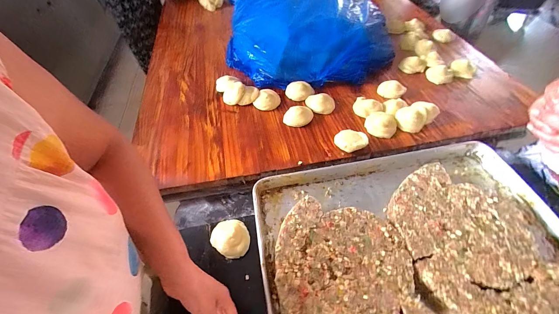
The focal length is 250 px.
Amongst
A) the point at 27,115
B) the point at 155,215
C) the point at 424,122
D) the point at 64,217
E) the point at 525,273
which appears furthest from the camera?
the point at 424,122

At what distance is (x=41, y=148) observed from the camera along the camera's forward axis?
20.3cm

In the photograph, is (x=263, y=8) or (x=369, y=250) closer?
(x=369, y=250)

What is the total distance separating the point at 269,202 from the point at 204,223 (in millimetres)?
162

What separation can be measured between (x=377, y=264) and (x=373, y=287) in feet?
0.137

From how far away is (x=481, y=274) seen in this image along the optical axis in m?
0.449

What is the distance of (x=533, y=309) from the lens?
0.413 metres

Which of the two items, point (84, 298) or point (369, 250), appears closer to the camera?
point (84, 298)

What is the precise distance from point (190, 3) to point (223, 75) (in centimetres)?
69.1

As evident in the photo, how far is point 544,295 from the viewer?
42.4cm

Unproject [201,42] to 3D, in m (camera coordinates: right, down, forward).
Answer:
(-0.332, -0.486, 1.063)

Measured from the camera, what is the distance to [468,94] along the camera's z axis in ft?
2.653

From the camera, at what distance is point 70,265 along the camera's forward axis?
22.3 cm

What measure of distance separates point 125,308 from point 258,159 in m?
0.433

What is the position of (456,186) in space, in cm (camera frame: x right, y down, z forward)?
(39.3, 6.6, 55.6)

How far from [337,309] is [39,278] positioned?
39.3 centimetres

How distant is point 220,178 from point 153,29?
122.0 cm

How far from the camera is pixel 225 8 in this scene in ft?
4.034

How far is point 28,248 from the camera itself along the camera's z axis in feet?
0.624

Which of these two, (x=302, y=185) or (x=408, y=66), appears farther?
(x=408, y=66)

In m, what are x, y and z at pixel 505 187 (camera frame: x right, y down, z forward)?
(0.544, 0.073, 0.602)

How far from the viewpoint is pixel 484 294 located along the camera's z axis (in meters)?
0.432

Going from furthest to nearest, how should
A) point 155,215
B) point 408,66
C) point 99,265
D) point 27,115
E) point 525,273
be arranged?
point 408,66, point 525,273, point 155,215, point 99,265, point 27,115
